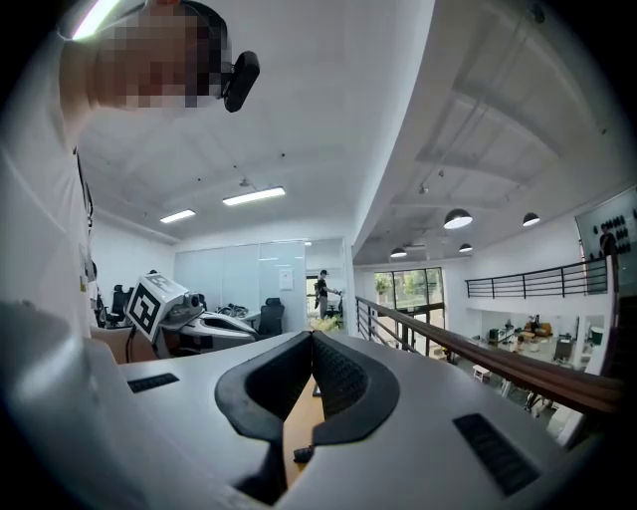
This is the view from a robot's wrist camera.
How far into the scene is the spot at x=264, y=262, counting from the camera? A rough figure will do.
230 centimeters

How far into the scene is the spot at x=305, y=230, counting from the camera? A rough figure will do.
235 centimeters

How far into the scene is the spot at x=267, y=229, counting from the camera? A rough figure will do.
241 centimeters

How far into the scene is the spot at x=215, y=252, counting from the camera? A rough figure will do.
242 centimeters

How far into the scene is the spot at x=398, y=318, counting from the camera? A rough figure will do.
88 centimeters

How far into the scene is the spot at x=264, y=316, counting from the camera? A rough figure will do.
194 centimeters

